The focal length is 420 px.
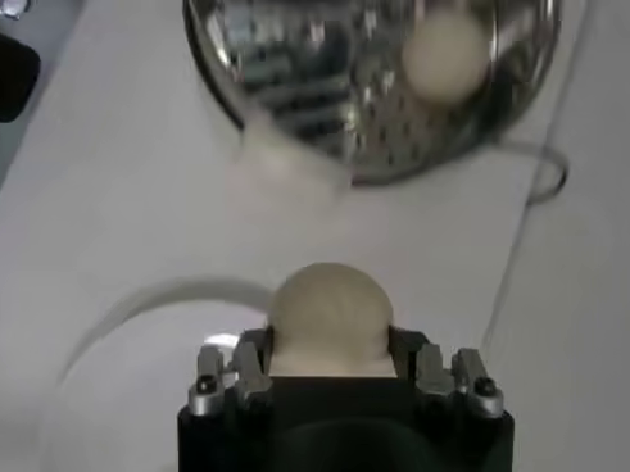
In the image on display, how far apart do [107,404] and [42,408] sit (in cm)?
6.7

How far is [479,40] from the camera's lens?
13.75 inches

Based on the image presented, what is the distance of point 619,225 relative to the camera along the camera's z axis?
0.620 m

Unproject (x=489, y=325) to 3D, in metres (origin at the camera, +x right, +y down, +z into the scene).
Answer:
(0.235, 0.120, 0.565)

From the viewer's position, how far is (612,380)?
611 mm

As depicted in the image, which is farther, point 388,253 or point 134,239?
point 388,253

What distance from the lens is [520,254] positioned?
57.6cm

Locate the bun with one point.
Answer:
[329,317]

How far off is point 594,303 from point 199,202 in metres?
0.567

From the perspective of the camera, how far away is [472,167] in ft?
1.850

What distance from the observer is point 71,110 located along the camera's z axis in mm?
447

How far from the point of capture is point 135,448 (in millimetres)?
448

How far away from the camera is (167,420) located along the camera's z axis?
457 mm

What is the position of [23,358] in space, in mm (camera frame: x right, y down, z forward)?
(-304, 128, 431)

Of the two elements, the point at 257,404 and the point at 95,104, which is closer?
the point at 257,404

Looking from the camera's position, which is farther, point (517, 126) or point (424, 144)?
point (517, 126)

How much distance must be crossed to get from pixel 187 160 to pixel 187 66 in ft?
0.357

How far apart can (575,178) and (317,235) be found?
39.0cm
